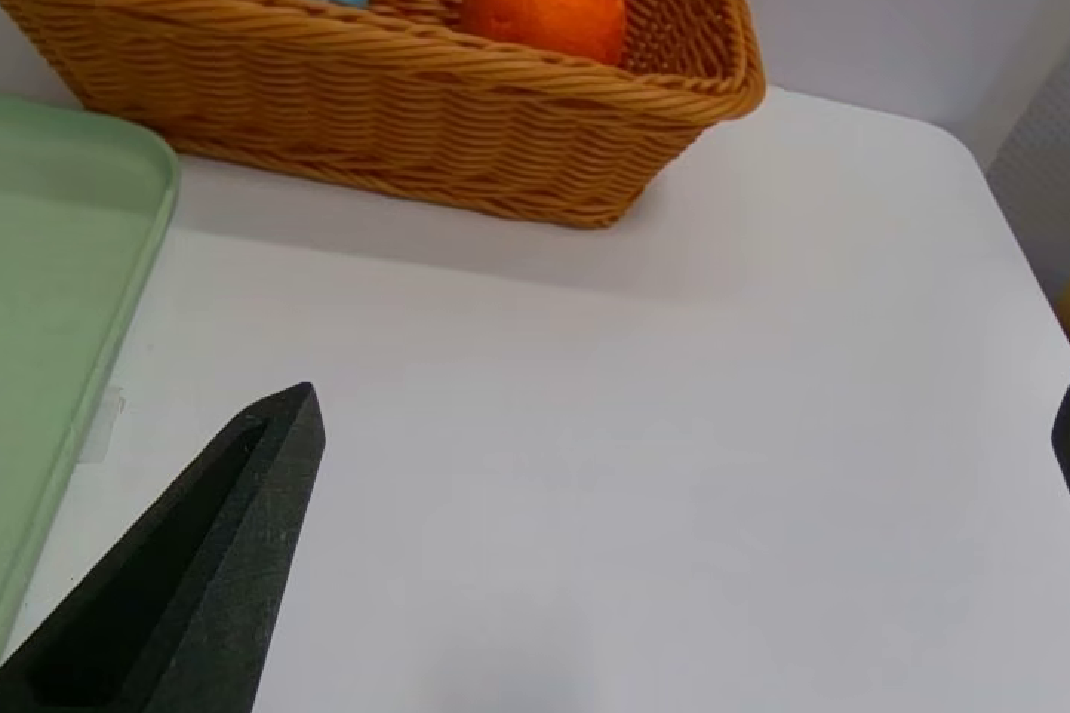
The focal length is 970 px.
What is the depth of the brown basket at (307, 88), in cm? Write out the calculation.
Physical size ≈ 26.6 cm
Edges: (55, 71), (761, 71)
Size in the image = 761 − 55 = 706 px
Distance = focal length × physical size / size in the image = 970 × 26.6 / 706 = 36.5 cm
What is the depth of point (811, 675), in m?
0.306
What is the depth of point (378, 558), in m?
0.295
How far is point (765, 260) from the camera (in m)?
0.451
